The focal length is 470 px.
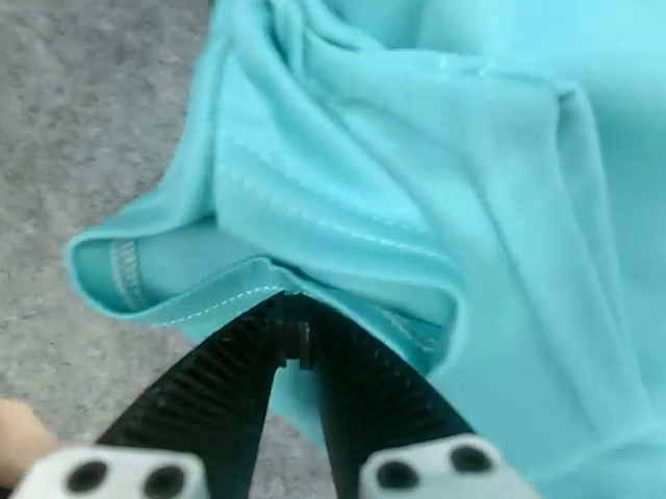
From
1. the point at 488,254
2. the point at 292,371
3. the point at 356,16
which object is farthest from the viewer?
the point at 292,371

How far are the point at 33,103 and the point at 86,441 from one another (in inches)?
4.66

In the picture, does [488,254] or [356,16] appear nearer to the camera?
[356,16]

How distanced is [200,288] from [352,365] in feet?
0.155

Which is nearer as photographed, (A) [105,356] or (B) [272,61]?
(B) [272,61]

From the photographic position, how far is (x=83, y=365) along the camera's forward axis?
15.0 centimetres

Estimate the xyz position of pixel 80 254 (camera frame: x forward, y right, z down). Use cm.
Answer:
(12.9, -6.7, 0.3)

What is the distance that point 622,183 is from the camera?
107 mm

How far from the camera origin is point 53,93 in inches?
4.35

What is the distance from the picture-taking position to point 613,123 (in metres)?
0.100

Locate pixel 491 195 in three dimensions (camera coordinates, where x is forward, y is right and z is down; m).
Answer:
(0.108, 0.038, -0.011)

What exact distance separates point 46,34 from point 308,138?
0.204 ft

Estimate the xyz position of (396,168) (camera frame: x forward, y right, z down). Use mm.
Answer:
(108, 16, -17)

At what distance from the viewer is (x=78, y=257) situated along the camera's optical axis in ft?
0.424

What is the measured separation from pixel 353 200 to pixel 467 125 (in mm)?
30

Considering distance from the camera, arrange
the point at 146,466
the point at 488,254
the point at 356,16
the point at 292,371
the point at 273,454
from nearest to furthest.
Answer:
the point at 146,466 < the point at 356,16 < the point at 488,254 < the point at 292,371 < the point at 273,454

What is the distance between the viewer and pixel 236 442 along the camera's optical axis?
0.276ft

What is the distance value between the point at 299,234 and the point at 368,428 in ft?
0.160

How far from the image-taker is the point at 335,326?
0.390 ft

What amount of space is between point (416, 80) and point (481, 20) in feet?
0.053

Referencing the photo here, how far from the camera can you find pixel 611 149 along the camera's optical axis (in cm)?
10.3

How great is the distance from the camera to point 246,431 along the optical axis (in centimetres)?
9.1

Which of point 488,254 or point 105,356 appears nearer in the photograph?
point 488,254
